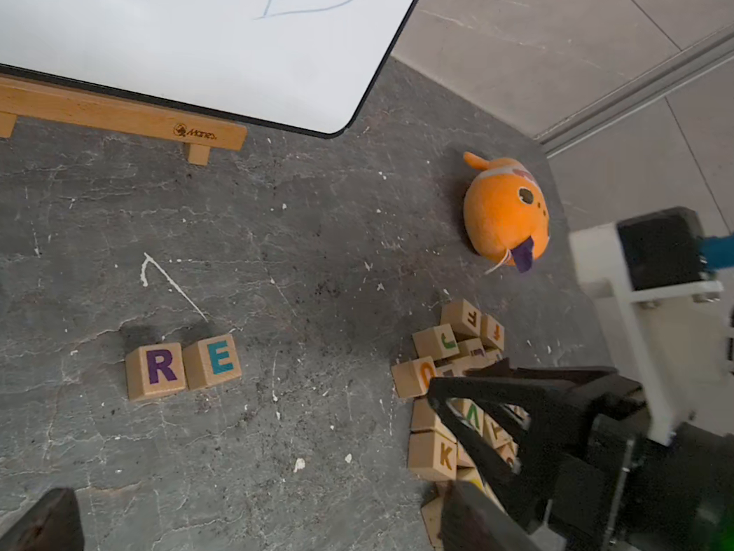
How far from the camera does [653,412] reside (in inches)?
9.27

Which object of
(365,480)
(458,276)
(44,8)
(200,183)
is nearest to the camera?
(44,8)

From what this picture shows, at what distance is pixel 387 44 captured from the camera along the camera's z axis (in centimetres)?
41.3

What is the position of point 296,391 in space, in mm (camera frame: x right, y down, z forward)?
(-61, 89, 390)

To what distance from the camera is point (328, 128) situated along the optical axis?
17.18 inches

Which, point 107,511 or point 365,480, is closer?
point 107,511

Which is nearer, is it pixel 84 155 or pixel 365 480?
pixel 84 155

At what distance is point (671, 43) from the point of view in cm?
84.8

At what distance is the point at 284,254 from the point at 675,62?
0.778 m

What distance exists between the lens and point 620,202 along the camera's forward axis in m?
0.909

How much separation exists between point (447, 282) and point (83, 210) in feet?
1.355

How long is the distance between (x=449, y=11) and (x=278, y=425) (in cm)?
56.8

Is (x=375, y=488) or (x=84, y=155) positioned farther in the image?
(x=375, y=488)

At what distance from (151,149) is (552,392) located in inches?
12.55

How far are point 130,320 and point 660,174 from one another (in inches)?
34.12

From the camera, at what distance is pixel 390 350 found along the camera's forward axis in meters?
0.486

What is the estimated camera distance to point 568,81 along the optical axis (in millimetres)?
866

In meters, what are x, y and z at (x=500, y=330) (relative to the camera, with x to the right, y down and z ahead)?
(0.142, 0.056, 0.586)

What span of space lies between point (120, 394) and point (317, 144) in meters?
0.321

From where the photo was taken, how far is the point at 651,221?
0.791 feet

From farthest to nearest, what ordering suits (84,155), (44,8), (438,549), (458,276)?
(458,276)
(438,549)
(84,155)
(44,8)

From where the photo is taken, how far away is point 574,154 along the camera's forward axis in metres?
0.954

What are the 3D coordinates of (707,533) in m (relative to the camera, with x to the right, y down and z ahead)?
(0.125, 0.092, 0.220)
